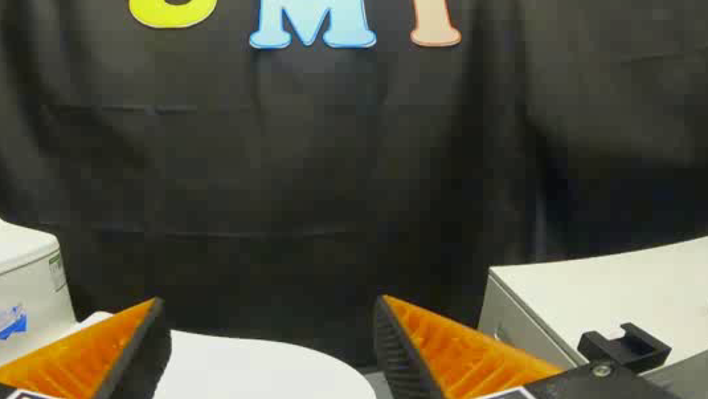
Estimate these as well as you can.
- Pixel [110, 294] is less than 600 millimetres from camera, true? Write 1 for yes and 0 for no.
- 0
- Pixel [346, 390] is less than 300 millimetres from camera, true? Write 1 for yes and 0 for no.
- 0
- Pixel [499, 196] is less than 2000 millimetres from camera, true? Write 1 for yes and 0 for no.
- 1
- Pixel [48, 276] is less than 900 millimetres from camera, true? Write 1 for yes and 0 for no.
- 1
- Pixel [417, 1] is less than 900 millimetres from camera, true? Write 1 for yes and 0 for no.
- 0
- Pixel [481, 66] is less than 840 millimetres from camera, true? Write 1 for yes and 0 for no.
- 0
